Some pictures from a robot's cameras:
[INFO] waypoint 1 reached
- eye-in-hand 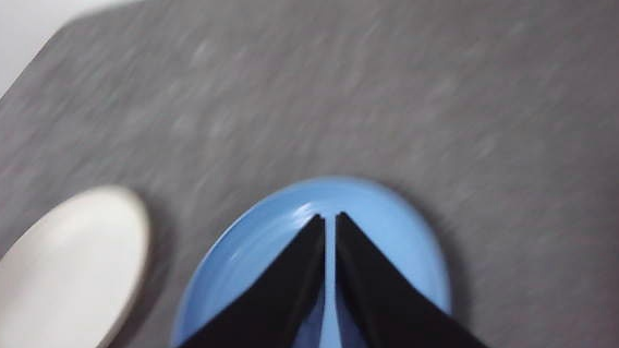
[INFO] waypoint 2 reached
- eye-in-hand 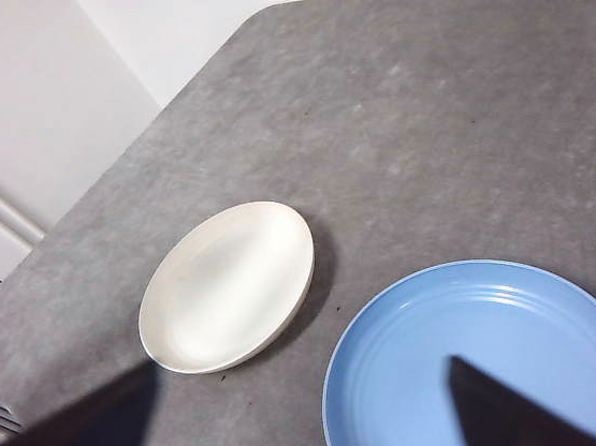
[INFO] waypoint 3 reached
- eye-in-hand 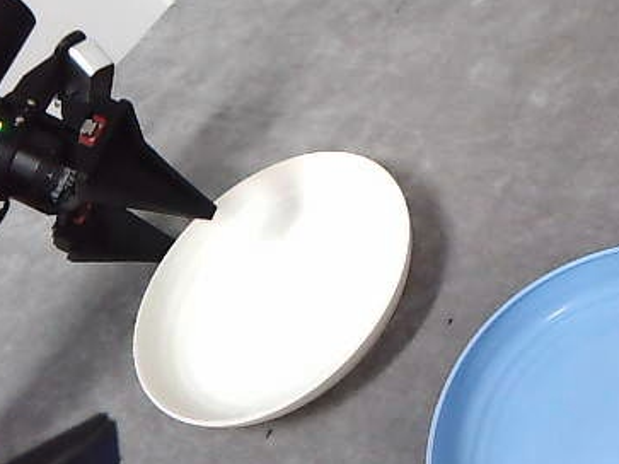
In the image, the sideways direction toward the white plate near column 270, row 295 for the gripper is left.
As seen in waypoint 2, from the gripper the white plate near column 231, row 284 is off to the left.
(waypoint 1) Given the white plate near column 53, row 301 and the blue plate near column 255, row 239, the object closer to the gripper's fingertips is the blue plate.
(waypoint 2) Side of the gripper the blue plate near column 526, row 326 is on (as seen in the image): right
